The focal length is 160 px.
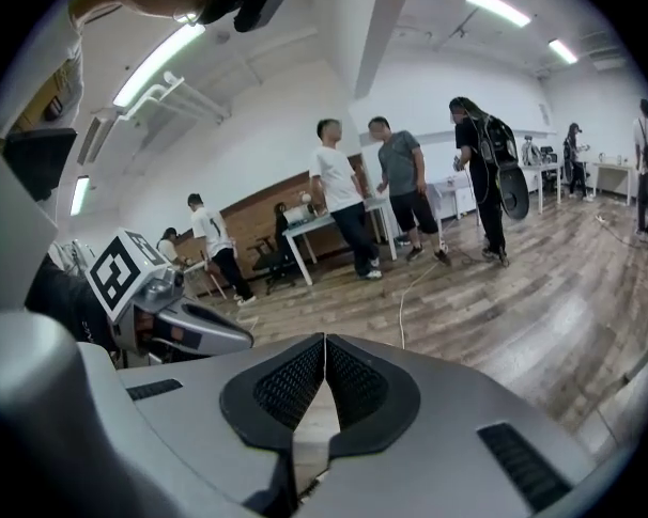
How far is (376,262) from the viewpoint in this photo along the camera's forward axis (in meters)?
1.820

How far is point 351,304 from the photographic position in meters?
1.423

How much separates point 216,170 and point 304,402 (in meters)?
2.818

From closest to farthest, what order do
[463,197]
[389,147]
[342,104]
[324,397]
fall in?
[324,397] → [389,147] → [342,104] → [463,197]

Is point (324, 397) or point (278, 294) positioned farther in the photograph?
point (278, 294)

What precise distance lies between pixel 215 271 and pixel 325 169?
159.8cm

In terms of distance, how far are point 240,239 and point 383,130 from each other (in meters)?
2.483

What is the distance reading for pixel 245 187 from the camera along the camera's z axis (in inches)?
81.16

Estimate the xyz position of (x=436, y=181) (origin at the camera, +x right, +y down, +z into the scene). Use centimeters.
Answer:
(140.7, -97.1, 162.1)

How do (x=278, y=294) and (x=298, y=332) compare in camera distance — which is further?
(x=278, y=294)

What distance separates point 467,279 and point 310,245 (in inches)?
82.09

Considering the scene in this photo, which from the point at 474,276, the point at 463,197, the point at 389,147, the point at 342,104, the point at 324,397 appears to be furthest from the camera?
the point at 463,197

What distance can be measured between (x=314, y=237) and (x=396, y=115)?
7.034 ft

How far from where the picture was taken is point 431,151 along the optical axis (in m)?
1.813

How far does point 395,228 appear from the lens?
7.236ft

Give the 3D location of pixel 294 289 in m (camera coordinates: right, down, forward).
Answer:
(-0.372, 0.394, 2.000)

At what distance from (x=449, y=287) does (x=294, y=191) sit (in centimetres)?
217.0

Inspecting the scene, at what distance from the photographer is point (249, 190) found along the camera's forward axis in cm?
208.0

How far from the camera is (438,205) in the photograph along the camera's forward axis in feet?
5.516

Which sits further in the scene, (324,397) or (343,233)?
(343,233)

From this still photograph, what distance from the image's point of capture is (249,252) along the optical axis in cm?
254.0

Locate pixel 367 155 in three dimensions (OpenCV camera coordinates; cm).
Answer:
(56.7, -137.1, 184.6)

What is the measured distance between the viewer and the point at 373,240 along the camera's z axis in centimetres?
249.7
